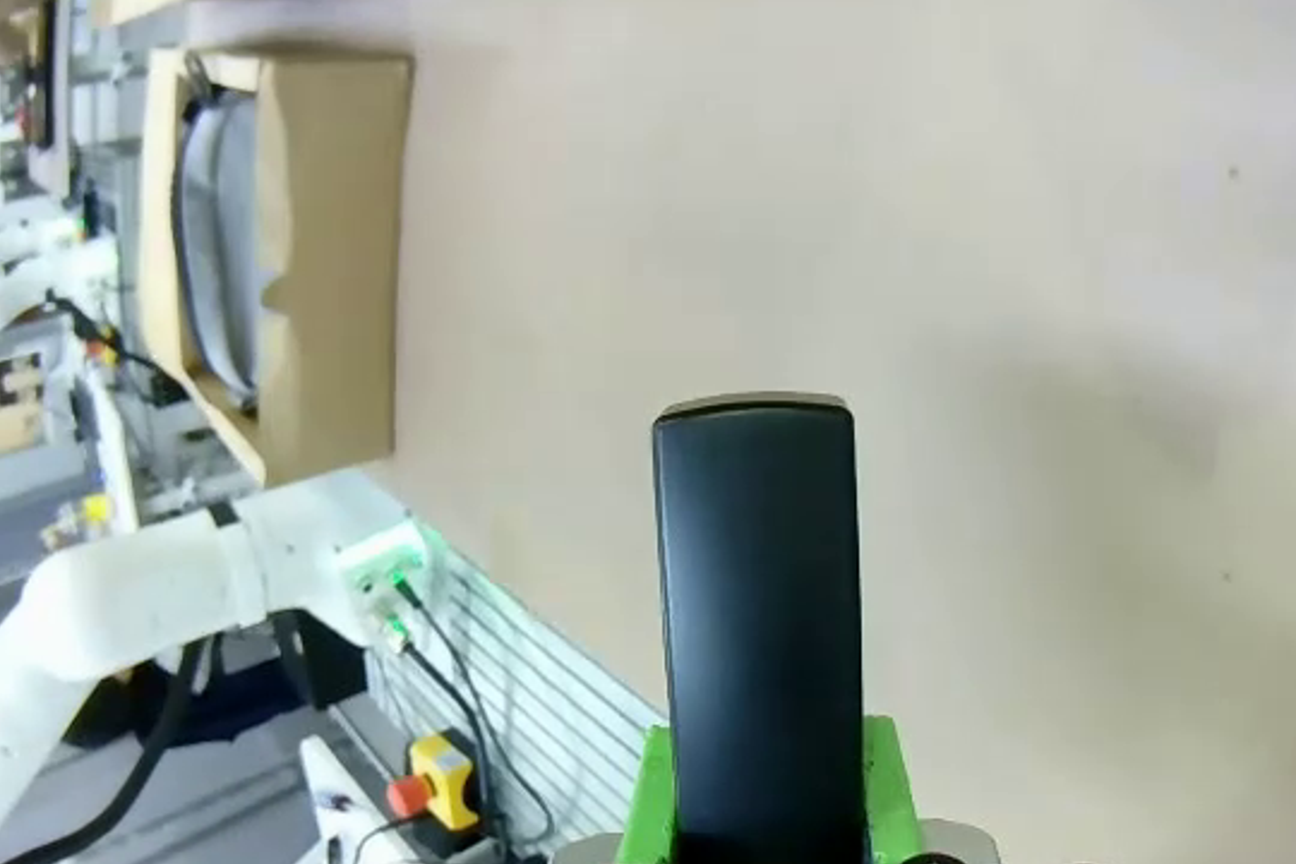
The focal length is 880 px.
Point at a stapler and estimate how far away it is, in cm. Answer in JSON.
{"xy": [762, 666], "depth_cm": 11.7}
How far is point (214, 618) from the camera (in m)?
0.690
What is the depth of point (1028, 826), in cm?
27.6
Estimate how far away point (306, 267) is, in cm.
39.9
